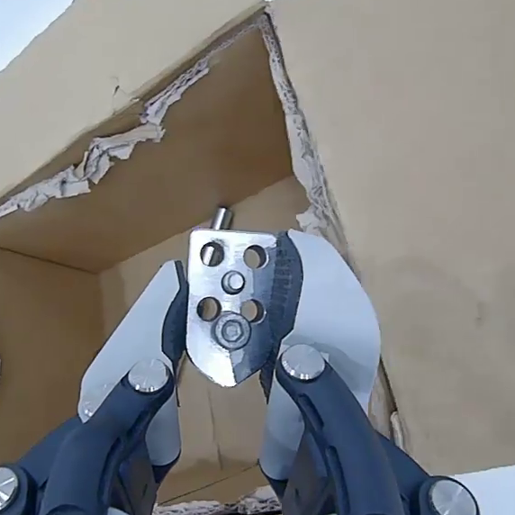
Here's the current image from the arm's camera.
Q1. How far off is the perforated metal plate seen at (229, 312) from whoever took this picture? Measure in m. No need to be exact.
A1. Relative to the camera, the perforated metal plate seen at (229, 312) sits at a depth of 0.11 m.

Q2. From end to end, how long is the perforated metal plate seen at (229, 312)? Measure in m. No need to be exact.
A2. The estimated length of the perforated metal plate seen at (229, 312) is 0.04 m.

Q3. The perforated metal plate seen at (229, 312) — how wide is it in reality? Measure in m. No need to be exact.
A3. To fit around the perforated metal plate seen at (229, 312), the fingers should spread 0.02 m.

